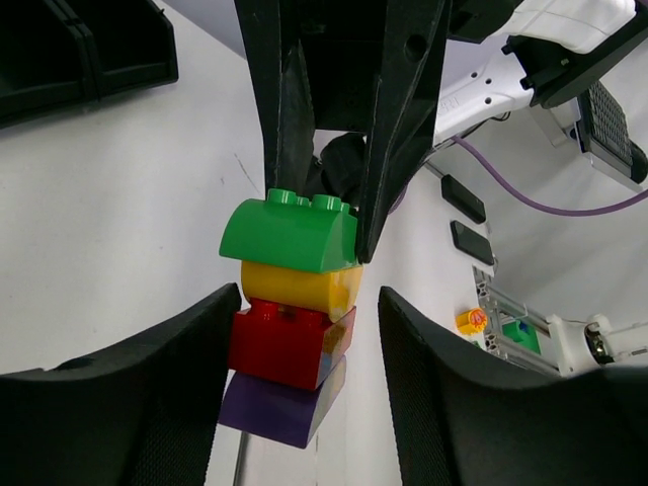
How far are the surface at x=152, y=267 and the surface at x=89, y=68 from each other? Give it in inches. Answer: 8.6 in
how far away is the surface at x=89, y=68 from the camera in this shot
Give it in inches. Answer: 16.2 in
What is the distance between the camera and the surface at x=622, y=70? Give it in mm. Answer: 813 mm
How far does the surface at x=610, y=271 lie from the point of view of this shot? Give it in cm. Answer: 147.3 cm
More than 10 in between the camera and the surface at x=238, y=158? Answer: yes
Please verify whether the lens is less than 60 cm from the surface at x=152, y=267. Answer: yes
